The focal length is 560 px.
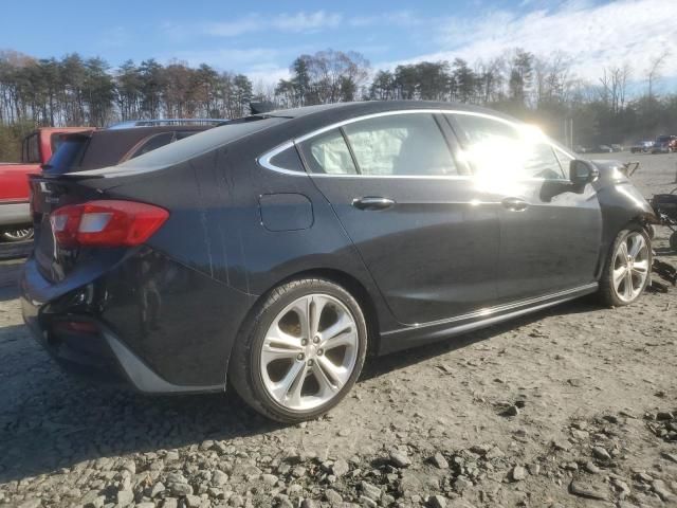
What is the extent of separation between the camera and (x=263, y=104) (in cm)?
613

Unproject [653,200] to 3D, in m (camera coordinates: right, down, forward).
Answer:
(3.89, -0.66, 6.97)

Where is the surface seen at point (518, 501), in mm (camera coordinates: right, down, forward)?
(669, 916, 2090)

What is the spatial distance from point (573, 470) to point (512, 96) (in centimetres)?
7349

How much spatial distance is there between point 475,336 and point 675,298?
1.96 metres

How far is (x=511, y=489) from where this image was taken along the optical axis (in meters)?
2.16

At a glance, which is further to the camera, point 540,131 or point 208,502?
point 540,131

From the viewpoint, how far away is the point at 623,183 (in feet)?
14.8

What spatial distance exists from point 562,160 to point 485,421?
2.25 m

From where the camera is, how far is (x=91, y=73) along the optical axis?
1987 inches

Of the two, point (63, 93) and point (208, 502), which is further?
point (63, 93)

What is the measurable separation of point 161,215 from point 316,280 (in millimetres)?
779

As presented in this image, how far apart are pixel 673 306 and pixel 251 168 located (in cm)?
363

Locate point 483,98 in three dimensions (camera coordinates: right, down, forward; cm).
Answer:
(1770, -1886, 6862)

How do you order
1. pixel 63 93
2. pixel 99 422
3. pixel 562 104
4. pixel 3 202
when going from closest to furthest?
pixel 99 422
pixel 3 202
pixel 63 93
pixel 562 104

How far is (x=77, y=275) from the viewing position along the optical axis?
2393 millimetres

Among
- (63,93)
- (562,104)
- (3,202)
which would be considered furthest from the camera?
(562,104)

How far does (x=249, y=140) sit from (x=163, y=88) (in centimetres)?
4858

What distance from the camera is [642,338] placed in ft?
12.3

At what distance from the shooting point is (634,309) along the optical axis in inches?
174

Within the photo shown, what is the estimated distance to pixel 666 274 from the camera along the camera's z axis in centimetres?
516

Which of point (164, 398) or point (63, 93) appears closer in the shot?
point (164, 398)

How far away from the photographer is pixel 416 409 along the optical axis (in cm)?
286
